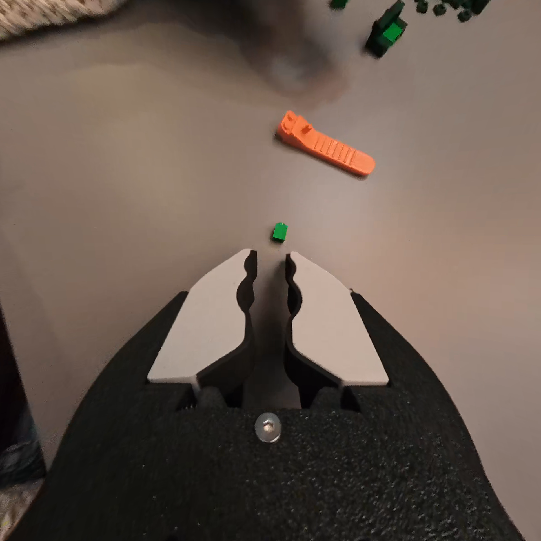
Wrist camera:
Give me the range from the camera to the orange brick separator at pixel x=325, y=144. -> I'd estimate 6.3 inches.
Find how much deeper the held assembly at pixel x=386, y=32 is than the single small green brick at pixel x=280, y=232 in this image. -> The gap is 1.2 inches.
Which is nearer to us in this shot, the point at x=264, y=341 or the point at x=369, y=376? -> The point at x=369, y=376 is in front.
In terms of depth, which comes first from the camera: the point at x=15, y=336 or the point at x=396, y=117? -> The point at x=15, y=336 is closer to the camera.
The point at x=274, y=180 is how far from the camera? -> Maybe 6.3 inches.
